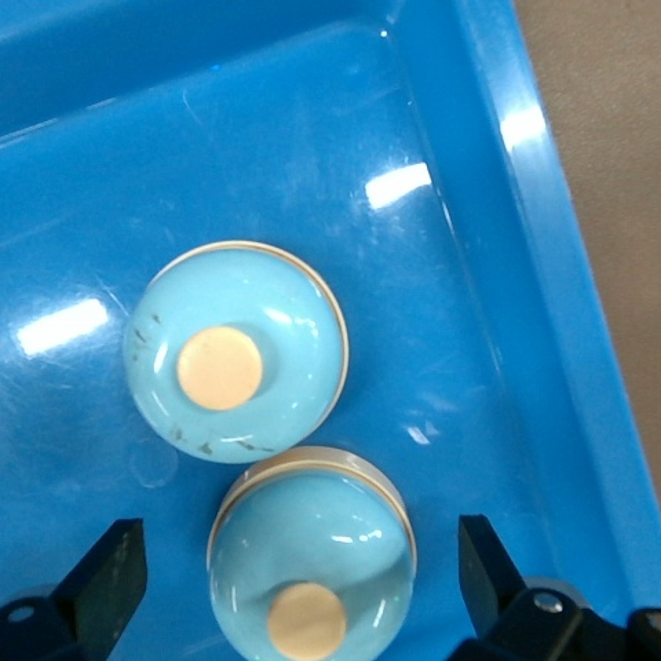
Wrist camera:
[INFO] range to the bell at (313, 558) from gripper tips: 2.8 centimetres
